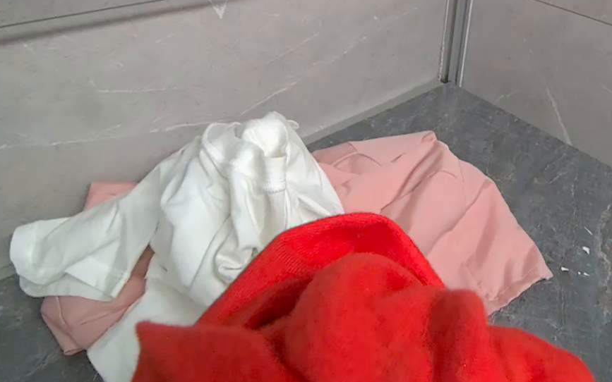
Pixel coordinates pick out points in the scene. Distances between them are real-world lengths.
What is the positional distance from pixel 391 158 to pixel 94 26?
1.129 ft

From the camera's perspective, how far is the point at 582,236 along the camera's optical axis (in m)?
0.55

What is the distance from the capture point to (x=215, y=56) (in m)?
0.63

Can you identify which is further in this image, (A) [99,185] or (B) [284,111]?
(B) [284,111]

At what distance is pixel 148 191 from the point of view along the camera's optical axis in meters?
0.54

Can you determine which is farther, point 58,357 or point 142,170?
point 142,170

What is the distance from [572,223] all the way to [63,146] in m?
0.60

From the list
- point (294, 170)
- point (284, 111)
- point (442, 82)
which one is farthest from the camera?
point (442, 82)

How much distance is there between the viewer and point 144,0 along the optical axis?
554 millimetres

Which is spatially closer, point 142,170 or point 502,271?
point 502,271

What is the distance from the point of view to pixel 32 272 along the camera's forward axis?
1.785ft

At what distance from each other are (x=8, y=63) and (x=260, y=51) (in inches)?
10.33

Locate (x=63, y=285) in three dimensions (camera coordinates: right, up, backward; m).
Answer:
(-0.212, -0.074, -0.526)

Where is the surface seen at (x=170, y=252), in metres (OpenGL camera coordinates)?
(-0.107, -0.044, -0.457)

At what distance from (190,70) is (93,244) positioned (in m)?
0.21

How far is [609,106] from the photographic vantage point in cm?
65.3

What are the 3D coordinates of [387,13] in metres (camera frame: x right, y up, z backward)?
(0.133, 0.273, -0.742)

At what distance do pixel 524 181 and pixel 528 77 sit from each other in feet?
0.72

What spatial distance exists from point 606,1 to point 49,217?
762 millimetres

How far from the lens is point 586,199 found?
598mm

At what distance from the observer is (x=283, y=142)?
454mm

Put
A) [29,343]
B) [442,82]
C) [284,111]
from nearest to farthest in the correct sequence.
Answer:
1. [29,343]
2. [284,111]
3. [442,82]

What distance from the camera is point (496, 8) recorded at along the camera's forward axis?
0.75 metres
